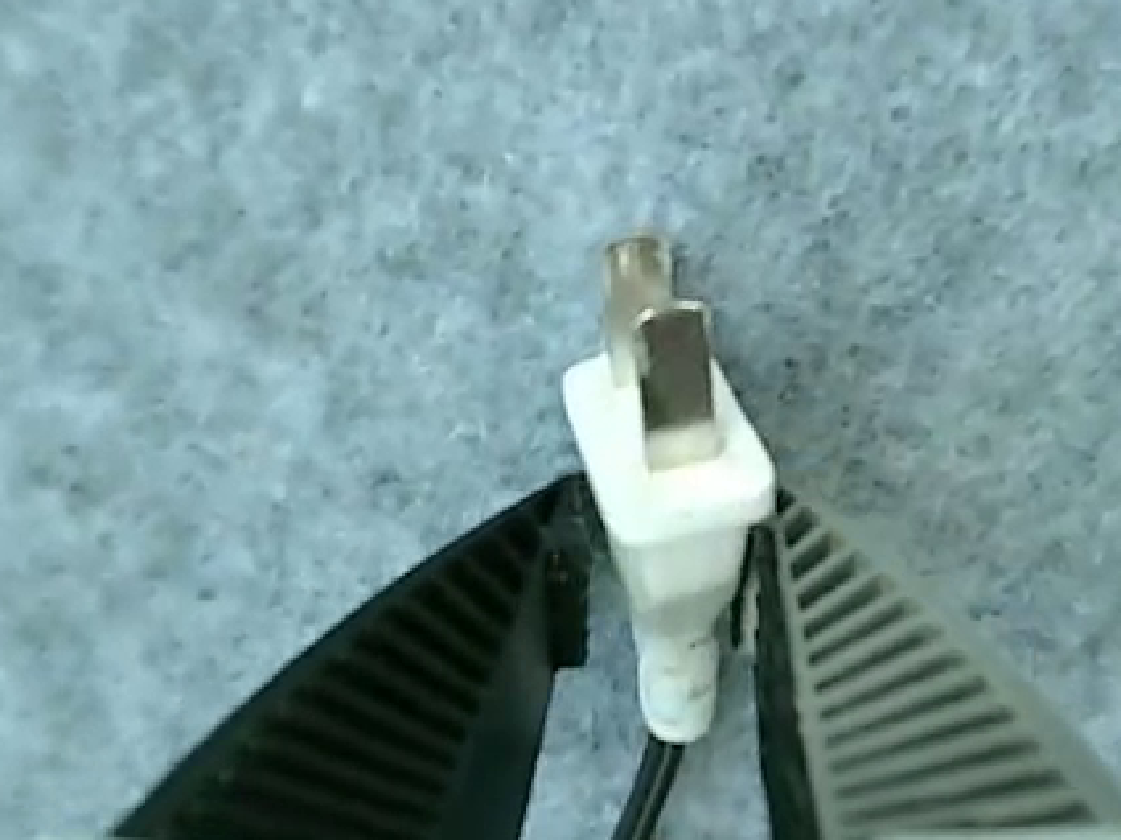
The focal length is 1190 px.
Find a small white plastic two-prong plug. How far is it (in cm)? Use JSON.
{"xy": [680, 468], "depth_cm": 10.5}
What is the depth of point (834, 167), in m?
0.109
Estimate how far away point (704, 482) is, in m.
0.104
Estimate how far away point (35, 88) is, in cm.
9.3
